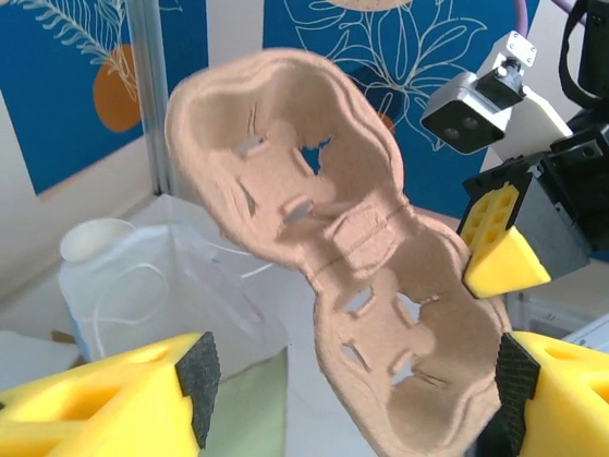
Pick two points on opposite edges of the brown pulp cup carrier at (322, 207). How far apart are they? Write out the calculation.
Actual span ≈ 21.0 cm
Edges: (225, 65), (477, 432)
Span in the image = √((477 - 225)² + (432 - 65)²) = 445 px
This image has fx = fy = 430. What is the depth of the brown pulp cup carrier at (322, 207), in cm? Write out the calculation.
Depth = focal length × actual span / span in the image = 430 × 21.0 / 445 = 20.3 cm
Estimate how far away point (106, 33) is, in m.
0.726
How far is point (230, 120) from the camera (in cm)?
21.7
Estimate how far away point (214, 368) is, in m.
0.093
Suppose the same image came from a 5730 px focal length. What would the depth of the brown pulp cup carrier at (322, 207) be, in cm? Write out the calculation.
Depth = focal length × actual span / span in the image = 5730 × 21.0 / 445 = 270.4 cm
